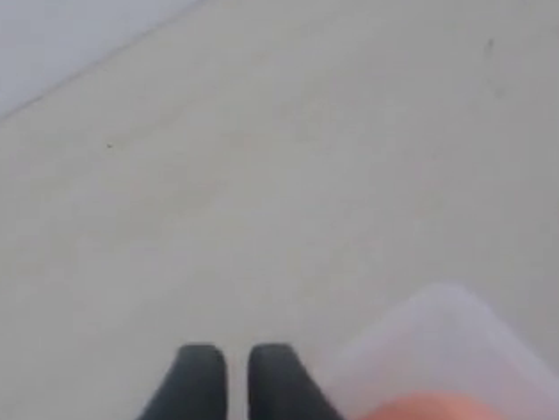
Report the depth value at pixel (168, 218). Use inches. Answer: about 13.6 in
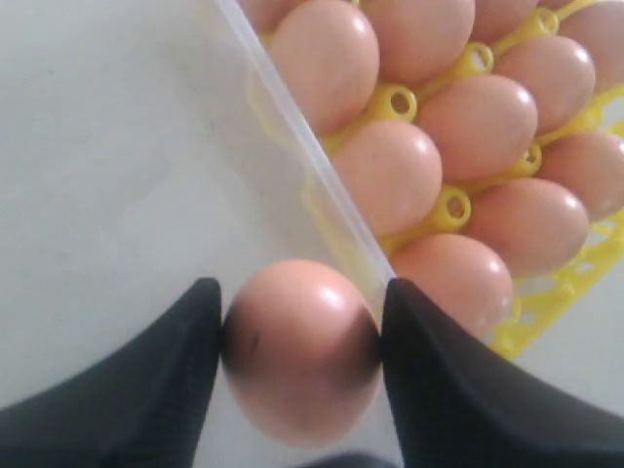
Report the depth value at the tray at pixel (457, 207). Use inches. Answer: about 7.9 in
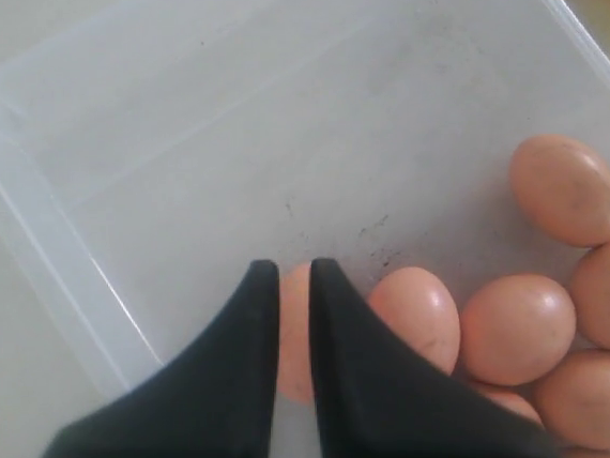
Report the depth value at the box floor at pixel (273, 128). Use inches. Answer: about 10.8 in
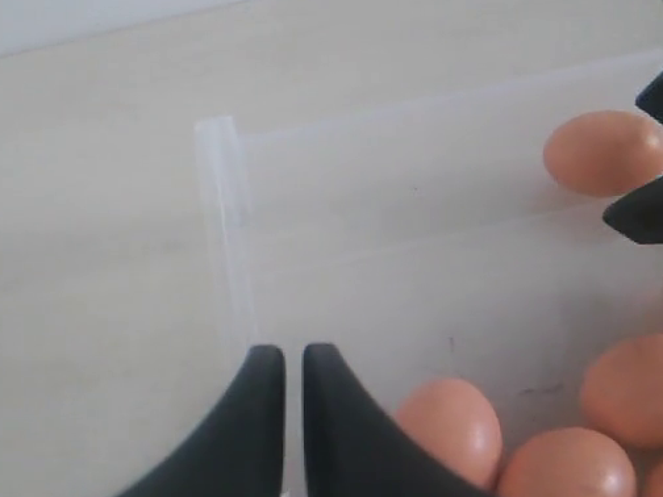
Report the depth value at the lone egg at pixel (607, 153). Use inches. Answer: about 12.6 in
